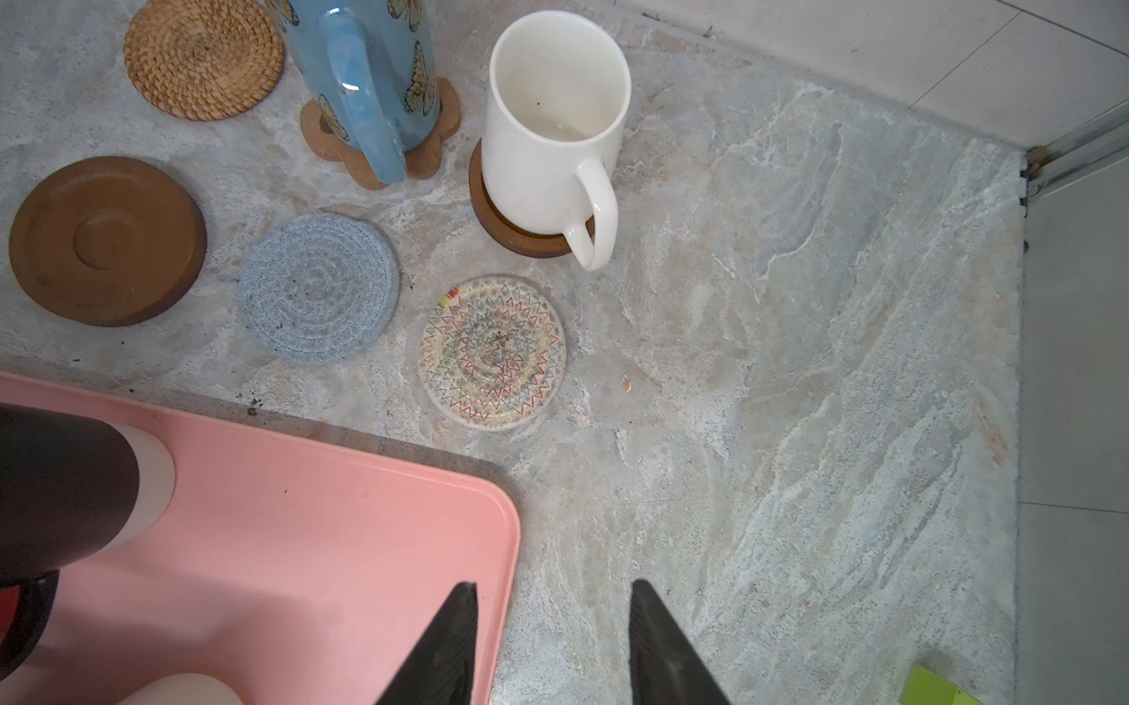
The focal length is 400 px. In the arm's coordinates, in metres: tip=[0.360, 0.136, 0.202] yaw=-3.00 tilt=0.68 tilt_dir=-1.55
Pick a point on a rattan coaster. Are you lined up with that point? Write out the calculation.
Rattan coaster: pixel (206, 52)
Spot straight below the gripper: (514, 519)
Offset right in the picture ≈ -0.234 m
Offset up in the picture ≈ 0.318 m
Picture right, in the arm's axes = (cos(yaw), sin(yaw)) = (cos(-3.00), sin(-3.00)) = (-0.990, -0.141)
Picture up, in the arm's axes = (-sin(yaw), cos(yaw)) = (0.141, -0.990)
Move = offset right × picture right + offset up × picture up = -0.234 × (-0.990, -0.141) + 0.318 × (0.141, -0.990) = (0.276, -0.282) m
New position = tip + move = (0.360, 0.136) + (0.276, -0.282) = (0.636, -0.146) m
Length of the move = √(0.276² + (-0.282)²) = 0.395 m
Lined up (within 0.02 m)? 0.395 ≥ 0.02, so no
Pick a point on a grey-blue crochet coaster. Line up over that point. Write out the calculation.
Grey-blue crochet coaster: pixel (319, 272)
Spot straight below the gripper: (514, 519)
Offset right in the picture ≈ -0.140 m
Offset up in the picture ≈ 0.158 m
Picture right, in the arm's axes = (cos(yaw), sin(yaw)) = (cos(-3.00), sin(-3.00)) = (-0.990, -0.141)
Picture up, in the arm's axes = (-sin(yaw), cos(yaw)) = (0.141, -0.990)
Move = offset right × picture right + offset up × picture up = -0.140 × (-0.990, -0.141) + 0.158 × (0.141, -0.990) = (0.161, -0.137) m
New position = tip + move = (0.360, 0.136) + (0.161, -0.137) = (0.521, -0.001) m
Length of the move = √(0.161² + (-0.137)²) = 0.211 m
Lined up before moving (within 0.02 m)? 0.211 ≥ 0.02, so no
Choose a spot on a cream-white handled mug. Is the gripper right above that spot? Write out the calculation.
Cream-white handled mug: pixel (558, 50)
Spot straight below the gripper: (514, 519)
Offset right in the picture ≈ 0.021 m
Offset up in the picture ≈ 0.265 m
Picture right, in the arm's axes = (cos(yaw), sin(yaw)) = (cos(-3.00), sin(-3.00)) = (-0.990, -0.141)
Picture up, in the arm's axes = (-sin(yaw), cos(yaw)) = (0.141, -0.990)
Move = offset right × picture right + offset up × picture up = 0.021 × (-0.990, -0.141) + 0.265 × (0.141, -0.990) = (0.017, -0.265) m
New position = tip + move = (0.360, 0.136) + (0.017, -0.265) = (0.377, -0.129) m
Length of the move = √(0.017² + (-0.265)²) = 0.266 m
Lined up (within 0.02 m)? 0.266 ≥ 0.02, so no
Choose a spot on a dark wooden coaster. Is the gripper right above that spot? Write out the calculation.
Dark wooden coaster: pixel (107, 245)
Spot straight below the gripper: (514, 519)
Offset right in the picture ≈ -0.277 m
Offset up in the picture ≈ 0.171 m
Picture right, in the arm's axes = (cos(yaw), sin(yaw)) = (cos(-3.00), sin(-3.00)) = (-0.990, -0.141)
Picture up, in the arm's axes = (-sin(yaw), cos(yaw)) = (0.141, -0.990)
Move = offset right × picture right + offset up × picture up = -0.277 × (-0.990, -0.141) + 0.171 × (0.141, -0.990) = (0.298, -0.130) m
New position = tip + move = (0.360, 0.136) + (0.298, -0.130) = (0.658, 0.006) m
Length of the move = √(0.298² + (-0.130)²) = 0.325 m
Lined up (within 0.02 m)? 0.325 ≥ 0.02, so no
